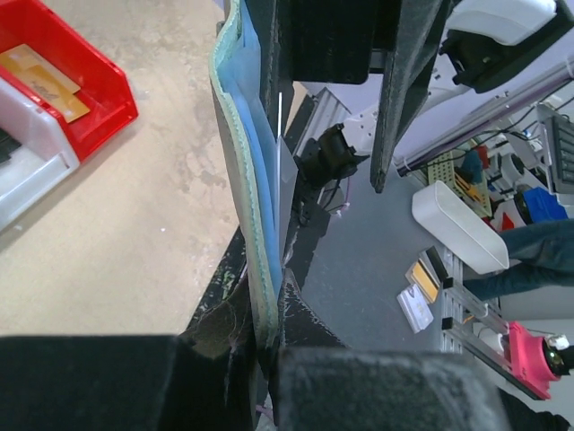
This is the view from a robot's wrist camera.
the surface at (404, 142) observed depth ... 0.937 m
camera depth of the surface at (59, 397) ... 0.030 m
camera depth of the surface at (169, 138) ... 0.563 m
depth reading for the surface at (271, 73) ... 0.129 m
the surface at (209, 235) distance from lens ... 0.542 m
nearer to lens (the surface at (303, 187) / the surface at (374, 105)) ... the surface at (374, 105)
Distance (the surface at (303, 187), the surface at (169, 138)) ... 0.264 m
